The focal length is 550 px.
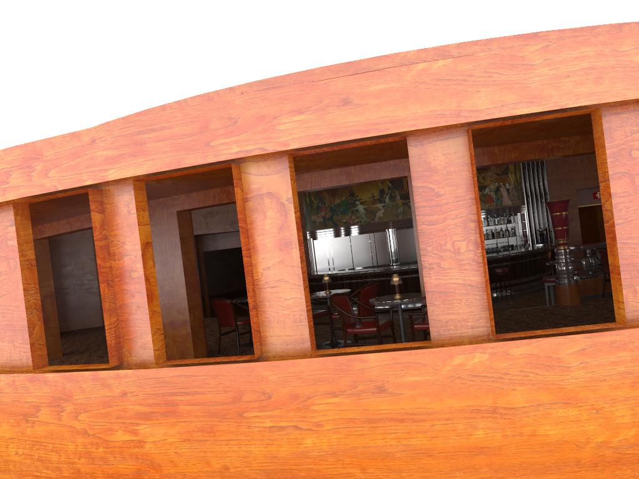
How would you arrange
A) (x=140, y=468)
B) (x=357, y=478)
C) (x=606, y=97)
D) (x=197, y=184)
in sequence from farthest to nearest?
(x=197, y=184) → (x=140, y=468) → (x=357, y=478) → (x=606, y=97)

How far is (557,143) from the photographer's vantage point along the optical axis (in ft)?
20.4

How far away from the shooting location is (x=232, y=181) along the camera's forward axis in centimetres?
649

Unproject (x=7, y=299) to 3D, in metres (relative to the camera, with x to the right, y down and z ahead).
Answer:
(-2.84, 0.47, 5.04)

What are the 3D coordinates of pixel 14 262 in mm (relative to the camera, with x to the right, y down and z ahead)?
(-2742, 136, 4968)

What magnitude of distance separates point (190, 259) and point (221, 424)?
3.68 m

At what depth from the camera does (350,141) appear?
398 centimetres

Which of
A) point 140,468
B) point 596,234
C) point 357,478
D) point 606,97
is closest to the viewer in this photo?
point 606,97

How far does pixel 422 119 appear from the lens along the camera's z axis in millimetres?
3679

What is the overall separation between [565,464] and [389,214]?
12.4 m

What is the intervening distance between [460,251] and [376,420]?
1.30 metres

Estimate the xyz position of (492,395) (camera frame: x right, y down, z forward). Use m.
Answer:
(1.14, 0.98, 3.66)

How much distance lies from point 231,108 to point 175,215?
3.60 meters

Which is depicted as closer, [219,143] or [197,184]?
[219,143]

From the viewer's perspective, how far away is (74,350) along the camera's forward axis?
10.2 metres

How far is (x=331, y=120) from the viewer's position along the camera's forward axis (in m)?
3.79

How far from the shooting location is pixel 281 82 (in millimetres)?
6737

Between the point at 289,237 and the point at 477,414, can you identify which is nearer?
the point at 477,414

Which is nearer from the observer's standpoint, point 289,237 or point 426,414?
point 426,414

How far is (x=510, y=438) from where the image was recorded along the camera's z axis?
144 inches

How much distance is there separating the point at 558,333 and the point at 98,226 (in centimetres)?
357

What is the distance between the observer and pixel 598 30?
6.31 metres

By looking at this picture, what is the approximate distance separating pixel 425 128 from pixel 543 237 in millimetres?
12958
